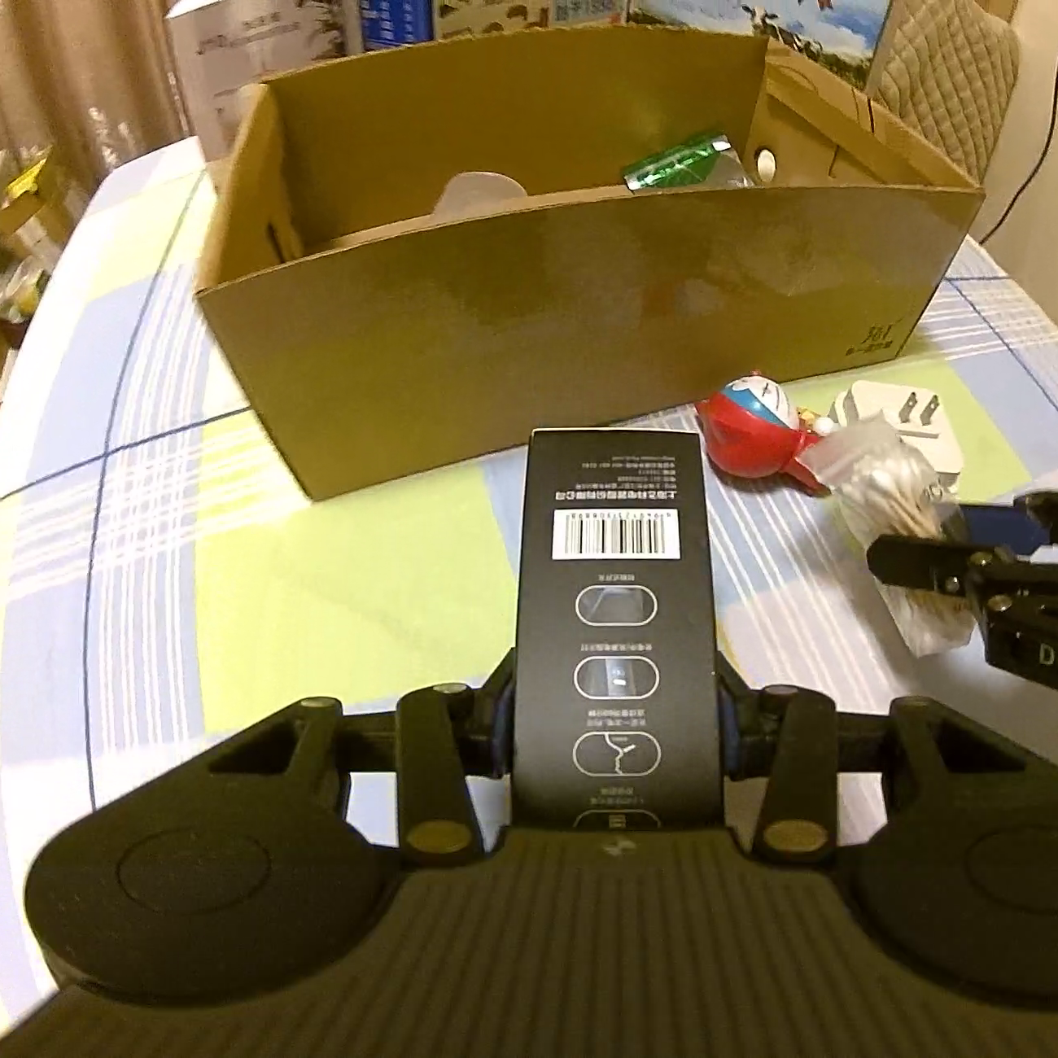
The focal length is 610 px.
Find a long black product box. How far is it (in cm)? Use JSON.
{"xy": [617, 602], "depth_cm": 12.5}
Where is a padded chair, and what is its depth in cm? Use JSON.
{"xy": [945, 58], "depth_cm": 58.6}
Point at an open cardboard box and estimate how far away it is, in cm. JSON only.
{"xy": [570, 294], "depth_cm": 20.6}
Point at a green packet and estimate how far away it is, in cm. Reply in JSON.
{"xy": [676, 163], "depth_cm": 37.2}
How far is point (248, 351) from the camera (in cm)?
17.0
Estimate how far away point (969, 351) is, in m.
0.35
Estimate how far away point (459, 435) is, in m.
0.25
